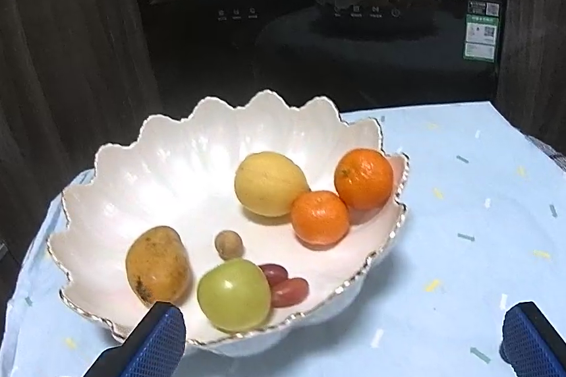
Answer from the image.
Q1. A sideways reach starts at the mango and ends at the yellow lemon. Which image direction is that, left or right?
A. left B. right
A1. B

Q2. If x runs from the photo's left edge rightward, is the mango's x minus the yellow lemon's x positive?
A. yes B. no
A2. B

